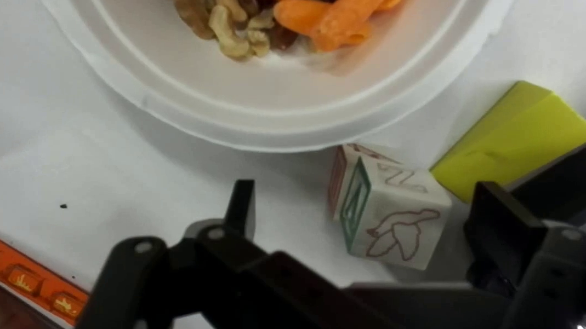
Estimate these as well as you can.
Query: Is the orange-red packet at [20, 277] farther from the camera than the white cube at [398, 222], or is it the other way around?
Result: The orange-red packet is further.
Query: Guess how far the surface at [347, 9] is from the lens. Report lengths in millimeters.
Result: Approximately 139 millimetres.
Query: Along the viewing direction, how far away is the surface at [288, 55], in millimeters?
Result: Roughly 170 millimetres from the viewpoint.
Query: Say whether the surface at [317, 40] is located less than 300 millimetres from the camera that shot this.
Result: Yes.
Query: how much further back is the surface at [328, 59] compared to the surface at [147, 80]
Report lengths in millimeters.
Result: It's 34 millimetres deeper.
